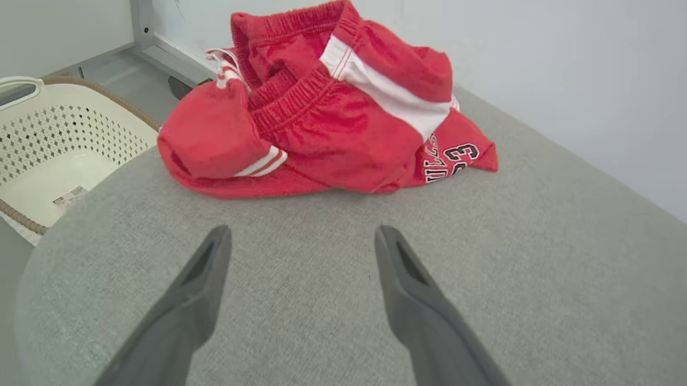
Q1. am i right that the point at <50, 144> is further from camera than the garment located at <329, 115>
Return a boolean.
A1. true

Q2. I want the one farther from the camera, the point at <583, 90> or the point at <555, 353>.
A2. the point at <583, 90>

Q3. Would the point at <536, 21> be more than 10 inches from the camera in this shot? Return a boolean.
A3. true

Q4. So how far away from us is the point at <50, 176> in this picture?
A4. The camera is 20.8 inches from the point at <50, 176>.

Q5. Find the real distance, not the image one, between the garment located at <329, 115> and the point at <555, 353>.
A5. Best guess: 8.2 inches.

Q6. Distance from the point at <536, 21> to the point at <583, 90>?
A6. About 4.6 inches.

Q7. Camera distance of the point at <94, 335>?
A7. Looks like 7.0 inches.

